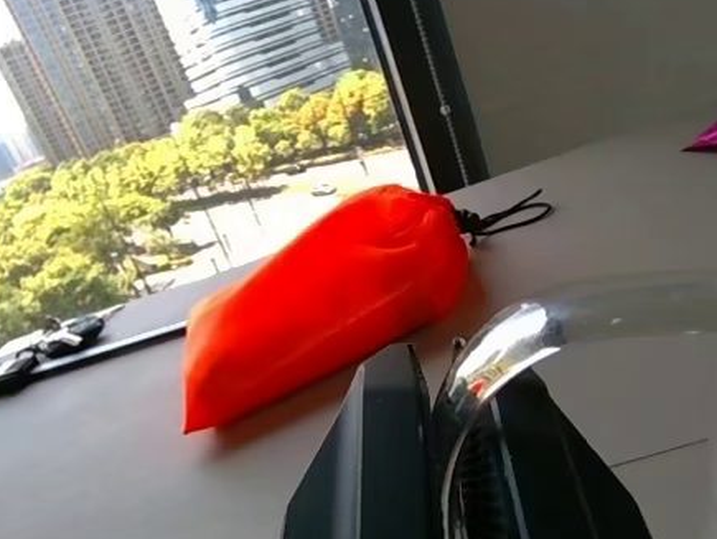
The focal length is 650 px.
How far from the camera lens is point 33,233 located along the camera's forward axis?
141.8cm

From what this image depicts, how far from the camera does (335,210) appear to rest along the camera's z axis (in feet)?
1.111

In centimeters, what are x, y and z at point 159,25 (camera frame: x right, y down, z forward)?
(-36.7, -44.8, 124.3)

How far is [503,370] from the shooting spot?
0.248ft

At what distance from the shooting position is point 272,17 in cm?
121.9

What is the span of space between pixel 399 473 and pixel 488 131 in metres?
0.713

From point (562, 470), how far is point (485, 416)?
0.011 metres

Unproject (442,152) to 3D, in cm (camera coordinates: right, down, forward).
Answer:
(9.9, -13.8, 78.7)

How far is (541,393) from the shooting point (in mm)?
75

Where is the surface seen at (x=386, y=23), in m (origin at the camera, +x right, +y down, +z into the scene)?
(0.031, -0.276, 0.756)

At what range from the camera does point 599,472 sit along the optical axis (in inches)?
2.66

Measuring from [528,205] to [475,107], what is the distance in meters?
0.283

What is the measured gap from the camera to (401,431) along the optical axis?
0.069 metres

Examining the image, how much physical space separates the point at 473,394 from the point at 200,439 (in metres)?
0.251

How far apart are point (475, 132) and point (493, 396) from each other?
72.5cm

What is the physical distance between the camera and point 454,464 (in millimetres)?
73

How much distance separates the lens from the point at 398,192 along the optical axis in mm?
353
